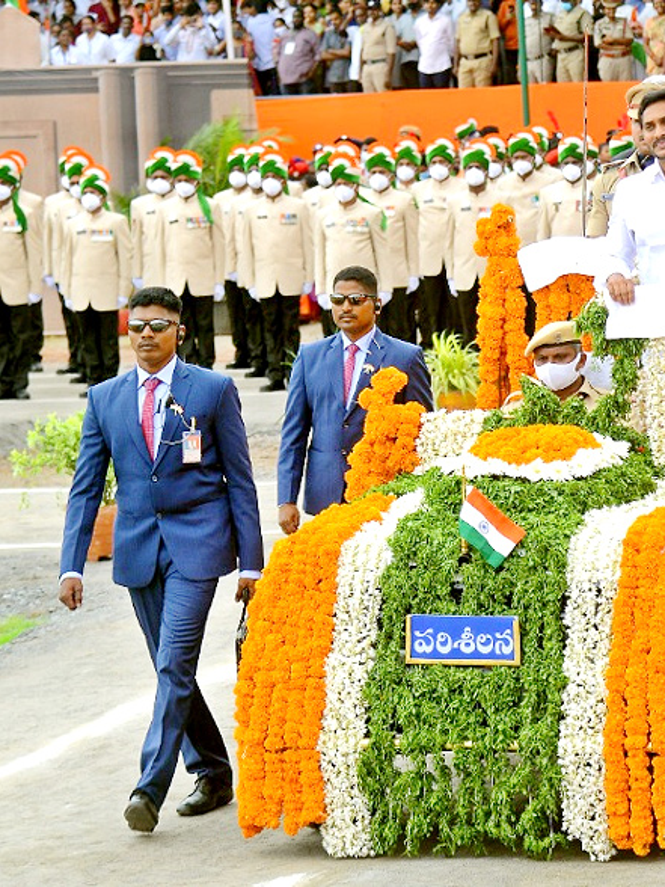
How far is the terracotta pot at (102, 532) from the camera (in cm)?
1433.6
